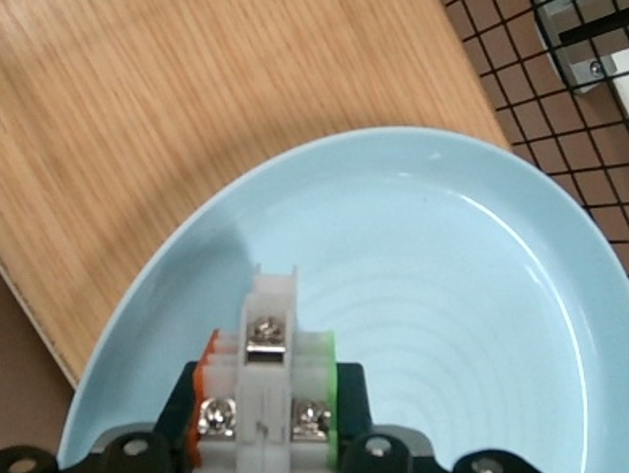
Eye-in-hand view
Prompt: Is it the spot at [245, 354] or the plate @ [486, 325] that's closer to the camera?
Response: The closer one is the spot at [245, 354].

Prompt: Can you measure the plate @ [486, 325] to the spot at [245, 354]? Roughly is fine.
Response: That's roughly 10 cm.

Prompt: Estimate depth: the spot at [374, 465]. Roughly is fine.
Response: Around 12 cm.

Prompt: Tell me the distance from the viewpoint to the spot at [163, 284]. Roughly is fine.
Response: It's roughly 16 cm from the lens.

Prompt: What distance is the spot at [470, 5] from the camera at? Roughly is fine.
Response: Maybe 40 cm.

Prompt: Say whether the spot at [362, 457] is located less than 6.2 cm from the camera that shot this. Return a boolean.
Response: False

